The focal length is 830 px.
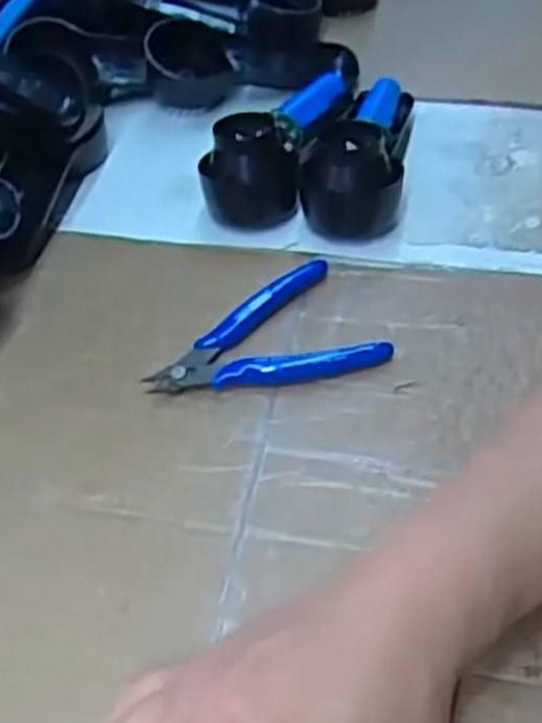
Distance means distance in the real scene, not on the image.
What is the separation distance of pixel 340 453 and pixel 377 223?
15.9cm

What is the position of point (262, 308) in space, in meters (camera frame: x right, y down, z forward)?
(-0.005, -0.029, 0.447)

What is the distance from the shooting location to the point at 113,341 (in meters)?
0.456

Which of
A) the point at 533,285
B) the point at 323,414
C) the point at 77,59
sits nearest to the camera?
the point at 323,414

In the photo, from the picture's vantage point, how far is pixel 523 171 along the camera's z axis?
0.532m

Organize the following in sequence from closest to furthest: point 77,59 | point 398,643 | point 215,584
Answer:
point 398,643 → point 215,584 → point 77,59

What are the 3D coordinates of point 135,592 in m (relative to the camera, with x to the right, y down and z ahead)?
(-0.058, 0.099, 0.356)

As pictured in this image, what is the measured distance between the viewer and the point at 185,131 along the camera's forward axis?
589mm

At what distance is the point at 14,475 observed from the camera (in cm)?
40.1

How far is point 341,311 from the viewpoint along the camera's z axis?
459 millimetres

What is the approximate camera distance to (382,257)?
485 millimetres

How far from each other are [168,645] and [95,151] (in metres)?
0.334

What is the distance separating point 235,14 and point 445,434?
1.285 ft

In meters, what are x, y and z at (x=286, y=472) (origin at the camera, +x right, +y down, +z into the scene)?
(0.007, 0.052, 0.392)

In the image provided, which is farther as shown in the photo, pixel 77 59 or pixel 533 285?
pixel 77 59

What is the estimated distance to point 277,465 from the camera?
39.5 centimetres

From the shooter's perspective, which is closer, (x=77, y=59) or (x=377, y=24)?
(x=77, y=59)

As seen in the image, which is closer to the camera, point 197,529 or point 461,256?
point 197,529

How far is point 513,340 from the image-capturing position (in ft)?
1.422

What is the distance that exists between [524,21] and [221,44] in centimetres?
40.2

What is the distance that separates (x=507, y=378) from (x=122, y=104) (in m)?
0.356

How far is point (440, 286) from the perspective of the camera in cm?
46.5

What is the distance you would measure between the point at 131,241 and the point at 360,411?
0.640 ft
